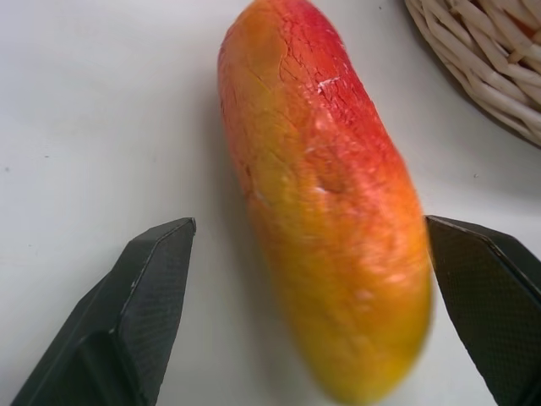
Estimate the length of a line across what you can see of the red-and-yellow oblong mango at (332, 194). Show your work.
Actual size ~ 4.1 cm
Endpoints: (252, 223), (407, 169)
Apparent size = sqrt((407 - 252)**2 + (223 - 169)**2) = 164 px
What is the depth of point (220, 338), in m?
0.094
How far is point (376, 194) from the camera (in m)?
0.073
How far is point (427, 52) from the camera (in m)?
0.171
